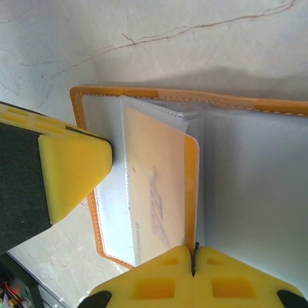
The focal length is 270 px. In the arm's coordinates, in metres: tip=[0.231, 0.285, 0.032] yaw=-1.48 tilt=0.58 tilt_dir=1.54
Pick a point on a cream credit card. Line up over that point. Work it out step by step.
Cream credit card: pixel (155, 195)
Spot straight below the gripper: (219, 233)
Error right in the image ≈ -0.026 m
Error up in the image ≈ 0.013 m
Image right, in the arm's axes = (cos(yaw), sin(yaw)) = (cos(-1.48), sin(-1.48)) = (0.091, -0.996)
Image up, in the arm's axes = (-sin(yaw), cos(yaw)) = (0.996, 0.091)
Move = error right × image right + error up × image up = -0.026 × (0.091, -0.996) + 0.013 × (0.996, 0.091) = (0.011, 0.027) m
Goal = tip + move = (0.231, 0.285) + (0.011, 0.027) = (0.242, 0.312) m
Distance to move = √(0.011² + 0.027²) = 0.029 m
Lined up already (within 0.02 m)? 0.029 ≥ 0.02, so no
